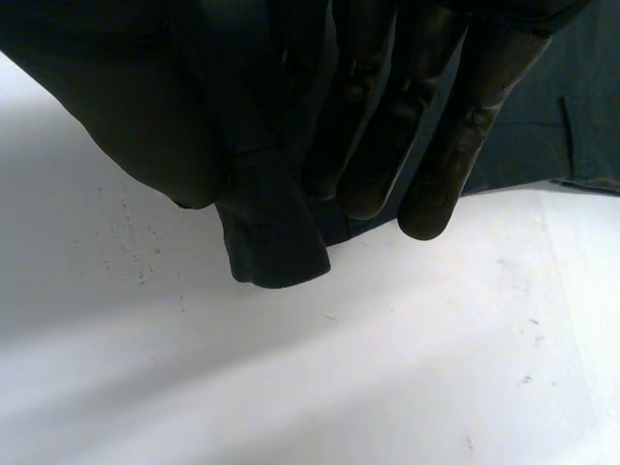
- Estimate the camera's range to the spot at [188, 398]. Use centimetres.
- Estimated at 15.7 cm.
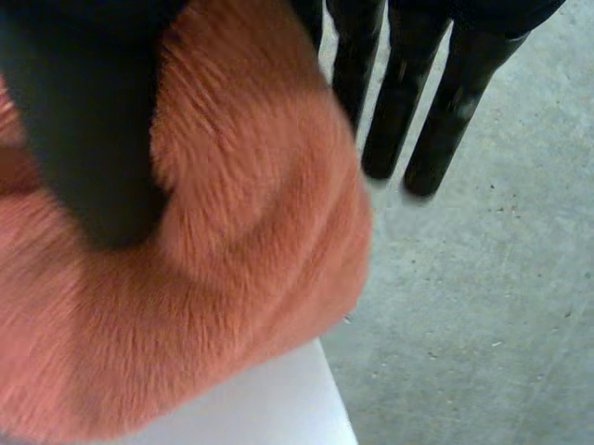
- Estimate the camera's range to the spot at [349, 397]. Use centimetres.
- Estimated at 59.3 cm.
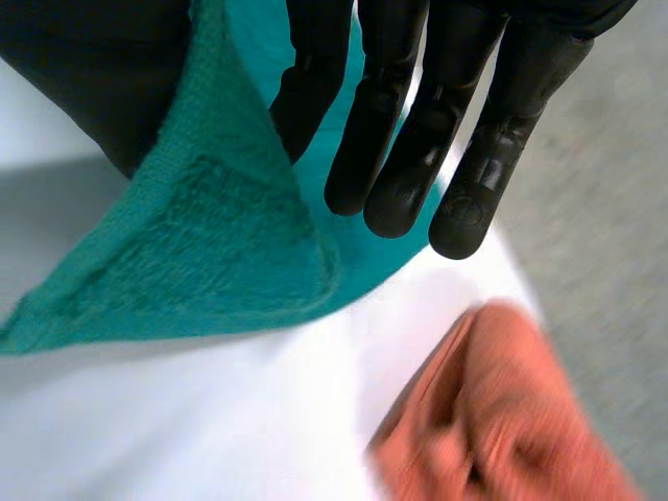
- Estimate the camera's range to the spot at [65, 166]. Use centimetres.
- Estimated at 14.9 cm.
